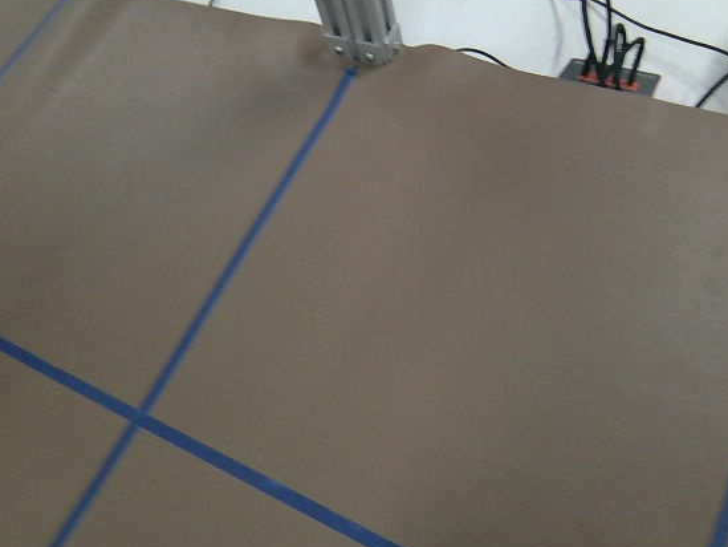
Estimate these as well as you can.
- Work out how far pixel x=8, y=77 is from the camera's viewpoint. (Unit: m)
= 0.648
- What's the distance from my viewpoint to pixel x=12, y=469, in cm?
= 45.7
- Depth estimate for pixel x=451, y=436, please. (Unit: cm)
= 40.6
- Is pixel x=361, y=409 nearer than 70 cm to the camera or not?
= yep
